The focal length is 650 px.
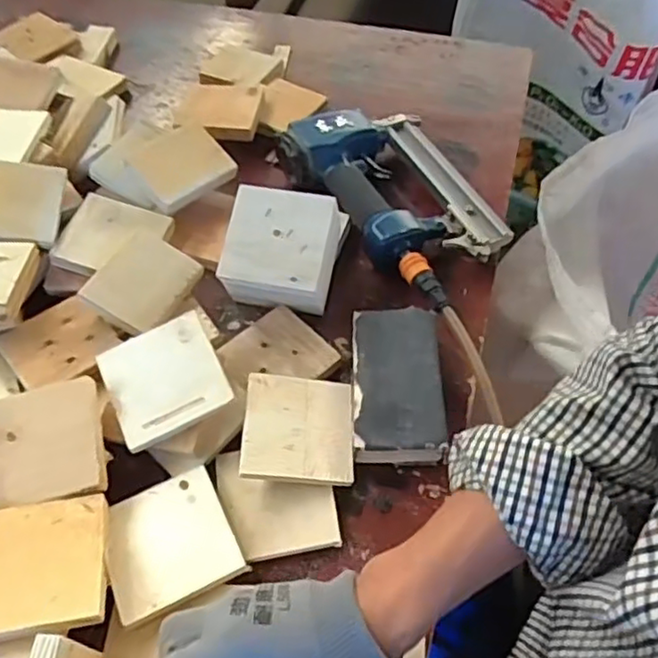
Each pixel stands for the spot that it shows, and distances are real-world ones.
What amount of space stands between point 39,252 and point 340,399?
316 millimetres

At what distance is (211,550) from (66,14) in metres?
0.793

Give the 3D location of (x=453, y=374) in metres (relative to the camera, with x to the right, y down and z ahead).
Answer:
(0.114, 0.042, 0.595)

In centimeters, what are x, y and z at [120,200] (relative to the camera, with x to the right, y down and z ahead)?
(-21.2, -13.1, 66.2)

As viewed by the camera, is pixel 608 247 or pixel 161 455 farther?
pixel 608 247

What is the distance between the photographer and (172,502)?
49.6 centimetres

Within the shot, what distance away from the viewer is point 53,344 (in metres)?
0.569

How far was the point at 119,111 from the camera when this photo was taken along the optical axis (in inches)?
28.29

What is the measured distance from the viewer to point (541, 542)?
1.240 feet

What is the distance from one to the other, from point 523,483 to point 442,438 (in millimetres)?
129

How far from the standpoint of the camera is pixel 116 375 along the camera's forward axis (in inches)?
20.75

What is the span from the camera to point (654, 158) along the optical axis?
0.869 meters

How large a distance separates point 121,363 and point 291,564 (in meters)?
0.210

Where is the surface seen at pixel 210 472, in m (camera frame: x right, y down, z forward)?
(-0.095, 0.115, 0.520)

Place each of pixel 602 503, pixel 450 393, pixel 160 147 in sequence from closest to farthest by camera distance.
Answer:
pixel 602 503, pixel 450 393, pixel 160 147

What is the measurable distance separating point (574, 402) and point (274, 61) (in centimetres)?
62.2

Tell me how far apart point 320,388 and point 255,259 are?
4.96 inches

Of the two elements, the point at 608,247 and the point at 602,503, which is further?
the point at 608,247

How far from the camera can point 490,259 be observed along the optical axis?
2.164 feet

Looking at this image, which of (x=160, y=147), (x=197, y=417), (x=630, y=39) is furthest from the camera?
(x=630, y=39)

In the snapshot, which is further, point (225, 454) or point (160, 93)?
point (160, 93)

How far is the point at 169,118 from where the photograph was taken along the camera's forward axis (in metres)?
0.784

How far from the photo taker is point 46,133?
68.6 centimetres
